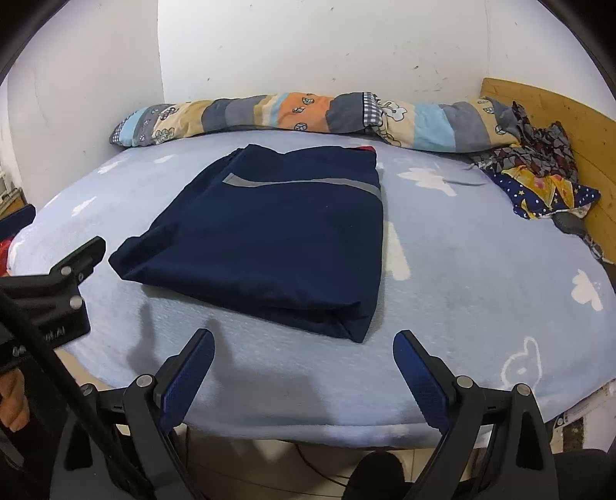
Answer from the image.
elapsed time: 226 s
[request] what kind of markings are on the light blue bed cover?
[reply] it has pale whitish shapes scattered over it, including one that looks like a bunny outline.
[request] Range to the bolster at column 308, row 112?
[reply] It's roughly 25.4 inches from the lens.
[request] Say the depth of the garment at column 277, row 239.
[reply] Close to 8.4 inches.
[request] Quick one: depth of pixel column 403, row 116?
[reply] I'd estimate 22.8 inches.
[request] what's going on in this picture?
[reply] a gripper with two jaws is in front of a bed with a light blue cover, where a navy piece of clothing with a grey stripe is laid out.
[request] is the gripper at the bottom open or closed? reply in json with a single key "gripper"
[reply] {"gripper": "open"}
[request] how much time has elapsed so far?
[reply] 226 seconds have elapsed.
